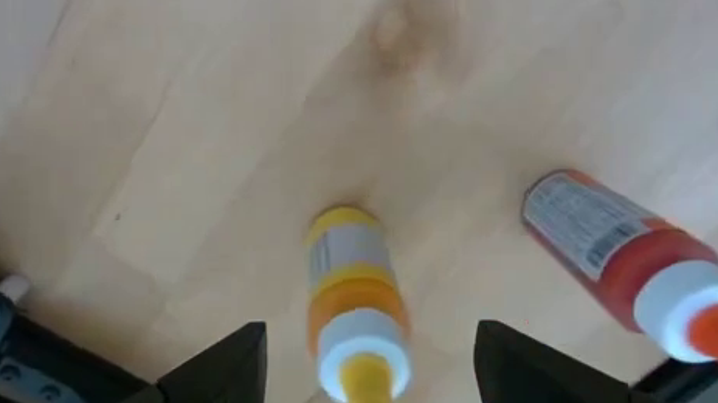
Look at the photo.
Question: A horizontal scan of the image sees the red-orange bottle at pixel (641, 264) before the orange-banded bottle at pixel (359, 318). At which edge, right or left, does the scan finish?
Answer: left

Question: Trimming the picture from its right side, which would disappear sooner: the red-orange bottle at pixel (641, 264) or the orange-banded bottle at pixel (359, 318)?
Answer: the red-orange bottle

